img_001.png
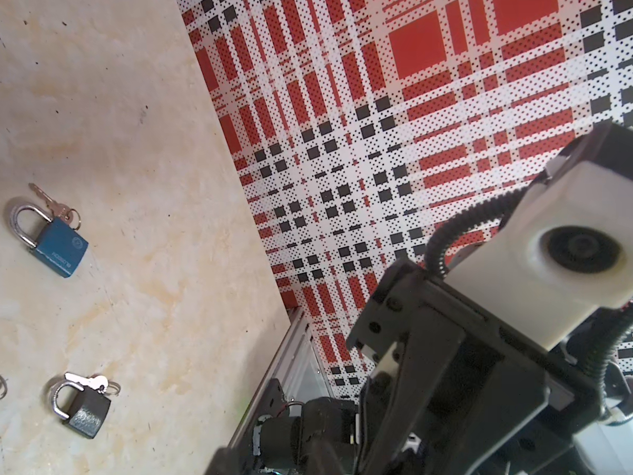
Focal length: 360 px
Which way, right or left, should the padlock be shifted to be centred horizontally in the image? Right.
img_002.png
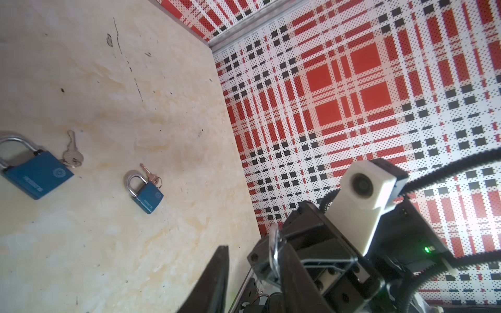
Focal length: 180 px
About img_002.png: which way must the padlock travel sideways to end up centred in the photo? Right.
